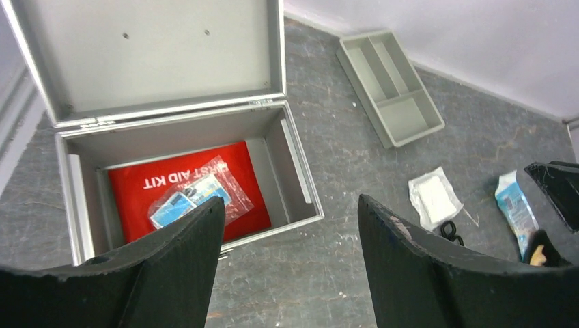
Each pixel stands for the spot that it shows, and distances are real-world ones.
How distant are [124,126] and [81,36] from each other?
0.10 metres

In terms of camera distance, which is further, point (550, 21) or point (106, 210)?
point (550, 21)

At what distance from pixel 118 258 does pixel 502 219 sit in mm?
715

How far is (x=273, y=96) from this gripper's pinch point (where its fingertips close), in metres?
0.25

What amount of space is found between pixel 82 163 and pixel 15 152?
0.15 m

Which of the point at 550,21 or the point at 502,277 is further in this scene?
the point at 550,21

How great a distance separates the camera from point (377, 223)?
0.11 metres

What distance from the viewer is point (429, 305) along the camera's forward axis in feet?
0.23

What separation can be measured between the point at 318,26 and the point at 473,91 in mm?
403

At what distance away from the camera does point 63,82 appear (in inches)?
11.99

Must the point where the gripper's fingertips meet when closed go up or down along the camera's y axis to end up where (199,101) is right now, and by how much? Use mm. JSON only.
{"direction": "up", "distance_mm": 94}

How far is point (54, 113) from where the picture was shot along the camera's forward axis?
28.5 centimetres

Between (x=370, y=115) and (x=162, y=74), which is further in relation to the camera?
(x=370, y=115)

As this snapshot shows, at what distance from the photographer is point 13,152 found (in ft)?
1.23

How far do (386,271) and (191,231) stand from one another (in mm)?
68

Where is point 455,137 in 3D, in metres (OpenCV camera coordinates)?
(0.345, -0.058, 0.629)

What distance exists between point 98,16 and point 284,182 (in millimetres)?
292

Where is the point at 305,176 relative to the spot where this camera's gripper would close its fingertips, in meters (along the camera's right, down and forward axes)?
(0.016, -0.004, 0.218)

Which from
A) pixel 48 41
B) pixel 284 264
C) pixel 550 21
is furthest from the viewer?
pixel 550 21

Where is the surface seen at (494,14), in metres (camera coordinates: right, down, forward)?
(0.379, -0.283, 0.551)

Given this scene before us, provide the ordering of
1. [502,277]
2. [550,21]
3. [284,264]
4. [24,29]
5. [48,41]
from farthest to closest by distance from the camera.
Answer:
[550,21], [284,264], [48,41], [24,29], [502,277]

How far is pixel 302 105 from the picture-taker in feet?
1.74

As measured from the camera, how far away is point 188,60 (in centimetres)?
35.0

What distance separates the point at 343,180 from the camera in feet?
1.68

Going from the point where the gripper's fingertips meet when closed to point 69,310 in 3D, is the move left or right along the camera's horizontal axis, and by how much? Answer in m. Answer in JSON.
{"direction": "left", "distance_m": 0.036}

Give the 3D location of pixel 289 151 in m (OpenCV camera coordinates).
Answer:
(-0.006, -0.017, 0.378)

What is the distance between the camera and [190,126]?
0.36 meters
